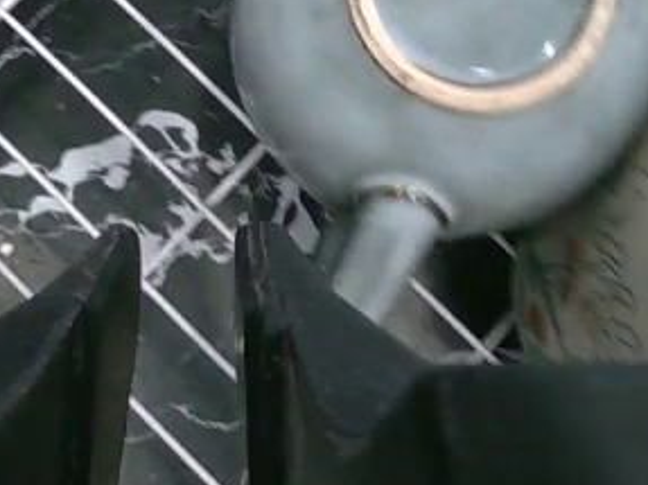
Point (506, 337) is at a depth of 29.9 cm.
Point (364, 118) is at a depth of 17.8 cm.
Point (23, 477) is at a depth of 6.5 cm.
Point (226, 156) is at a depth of 29.7 cm.
